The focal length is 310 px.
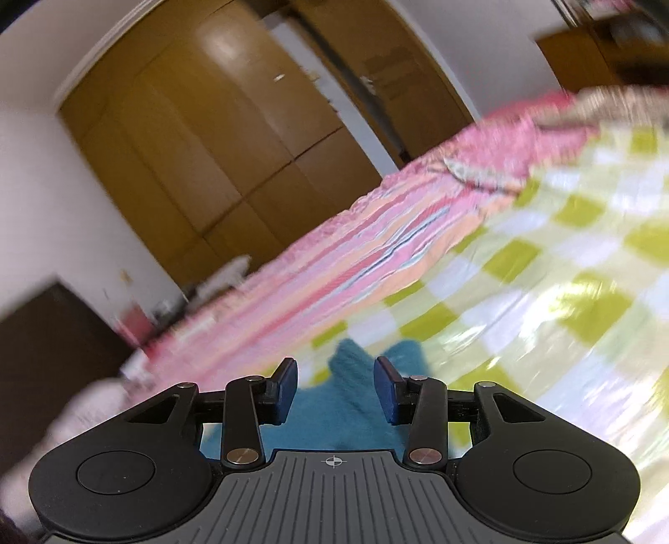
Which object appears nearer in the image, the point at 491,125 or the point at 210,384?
the point at 210,384

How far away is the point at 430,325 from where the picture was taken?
0.301 metres

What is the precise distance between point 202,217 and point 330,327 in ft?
6.338

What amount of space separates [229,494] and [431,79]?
9.921 ft

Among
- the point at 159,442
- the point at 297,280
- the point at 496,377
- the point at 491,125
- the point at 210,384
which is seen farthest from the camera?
the point at 491,125

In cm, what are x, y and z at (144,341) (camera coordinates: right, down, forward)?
(-93.9, 25.8, 131.5)

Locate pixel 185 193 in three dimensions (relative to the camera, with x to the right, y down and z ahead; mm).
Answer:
(-1058, -671, 1951)

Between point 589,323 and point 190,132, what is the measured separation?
229.6 centimetres

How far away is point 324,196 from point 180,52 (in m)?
1.569

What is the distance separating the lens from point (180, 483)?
0.045 meters

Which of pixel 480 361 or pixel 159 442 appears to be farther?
pixel 480 361

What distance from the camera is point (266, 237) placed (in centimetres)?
213.6

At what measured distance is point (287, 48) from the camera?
2.061 meters

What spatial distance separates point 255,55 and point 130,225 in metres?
1.547

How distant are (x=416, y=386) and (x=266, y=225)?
2.127m

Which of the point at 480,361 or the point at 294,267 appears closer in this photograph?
the point at 480,361

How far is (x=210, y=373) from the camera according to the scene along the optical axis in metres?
0.620

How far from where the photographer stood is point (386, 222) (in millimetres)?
656

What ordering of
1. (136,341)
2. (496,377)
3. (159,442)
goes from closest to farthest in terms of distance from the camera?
(159,442)
(496,377)
(136,341)

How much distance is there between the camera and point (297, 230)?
214.3cm

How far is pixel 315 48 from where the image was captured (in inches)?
82.06

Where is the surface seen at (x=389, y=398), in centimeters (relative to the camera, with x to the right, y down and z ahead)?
(1.8, 3.6, 9.8)

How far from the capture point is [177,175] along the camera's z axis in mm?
1895
